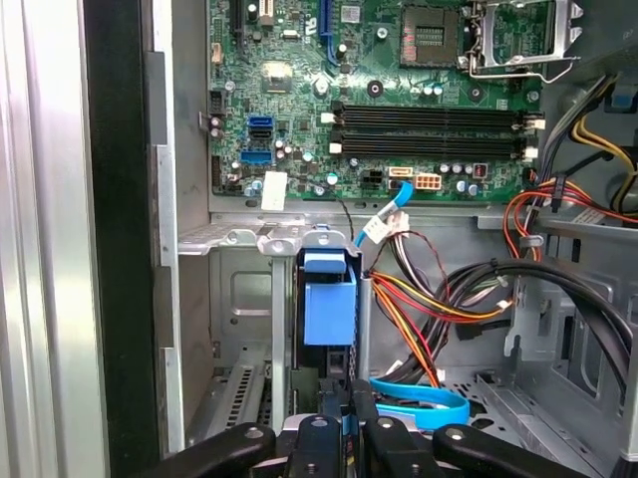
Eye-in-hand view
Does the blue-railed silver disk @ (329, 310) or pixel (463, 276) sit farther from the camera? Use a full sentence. Seen from the camera, of the blue-railed silver disk @ (329, 310) and pixel (463, 276) the further one is pixel (463, 276).
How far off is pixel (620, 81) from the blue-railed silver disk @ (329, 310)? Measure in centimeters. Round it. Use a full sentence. The direct distance between the blue-railed silver disk @ (329, 310) and pixel (620, 81) works out to 30 cm.
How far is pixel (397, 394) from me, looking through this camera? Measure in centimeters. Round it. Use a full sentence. The z-distance from the camera to pixel (397, 394) is 21 cm.
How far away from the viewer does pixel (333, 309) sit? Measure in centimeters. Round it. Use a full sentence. The camera is separated from pixel (333, 309) by 16 cm.
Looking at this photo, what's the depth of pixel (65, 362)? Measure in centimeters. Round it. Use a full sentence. The distance between the lens and pixel (65, 362) is 14 cm.
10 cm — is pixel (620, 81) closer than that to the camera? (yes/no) No.
